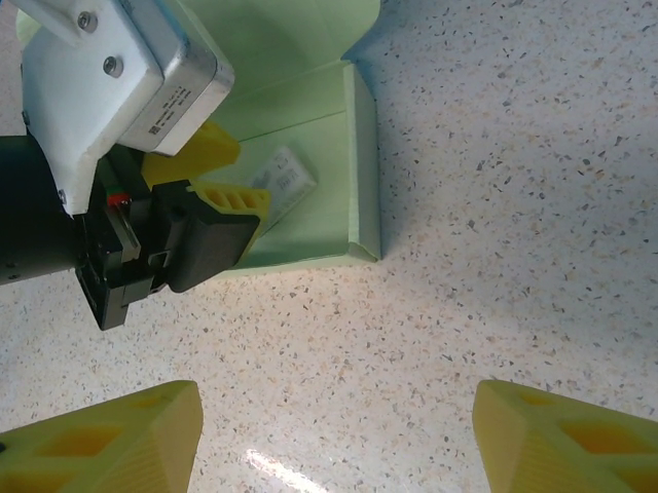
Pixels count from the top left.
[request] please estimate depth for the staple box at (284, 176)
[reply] About 25.8 cm.
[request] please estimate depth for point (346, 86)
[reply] About 21.0 cm.
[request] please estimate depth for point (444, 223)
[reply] About 21.3 cm.
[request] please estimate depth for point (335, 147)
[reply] About 25.5 cm.
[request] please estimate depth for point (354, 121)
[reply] About 20.4 cm.
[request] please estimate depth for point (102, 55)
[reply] About 11.9 cm.
